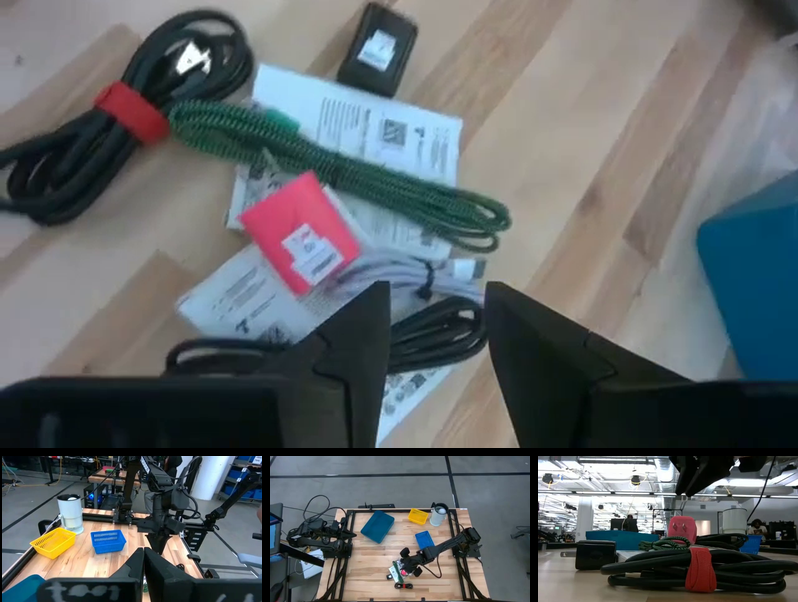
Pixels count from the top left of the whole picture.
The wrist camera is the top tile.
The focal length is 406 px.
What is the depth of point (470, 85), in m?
0.259
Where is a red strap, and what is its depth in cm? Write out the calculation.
Position in the image: (114, 114)
Opposite edges: (124, 128), (144, 99)
Size in pixels = √((144 − 124)² + (128 − 99)²) = 35 px
True size ≈ 1.5 cm
Distance = focal length × true size ÷ size in pixels = 406 × 1.5 ÷ 35 = 17.4 cm
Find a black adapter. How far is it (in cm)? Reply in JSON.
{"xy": [377, 48], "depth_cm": 20.4}
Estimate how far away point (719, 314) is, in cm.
31.2
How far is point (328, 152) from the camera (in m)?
0.191
